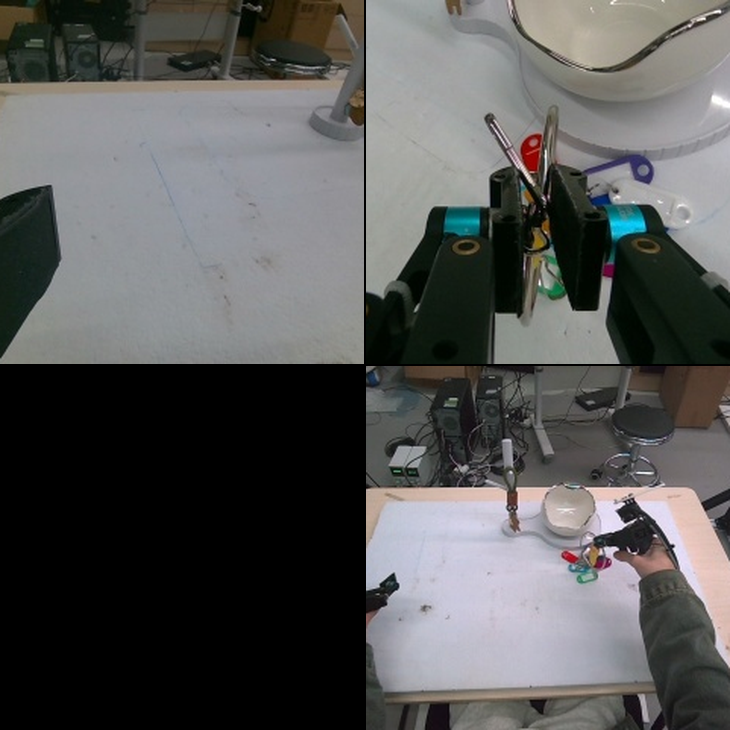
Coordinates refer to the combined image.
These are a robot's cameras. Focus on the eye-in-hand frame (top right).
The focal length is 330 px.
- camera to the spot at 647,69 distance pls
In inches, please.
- 6.2 in
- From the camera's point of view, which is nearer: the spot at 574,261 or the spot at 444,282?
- The spot at 444,282
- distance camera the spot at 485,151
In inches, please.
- 9.3 in
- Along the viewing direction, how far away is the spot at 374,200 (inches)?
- 9.2 in
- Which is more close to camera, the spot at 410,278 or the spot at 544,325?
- The spot at 410,278
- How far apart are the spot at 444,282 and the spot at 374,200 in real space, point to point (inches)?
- 8.2 in
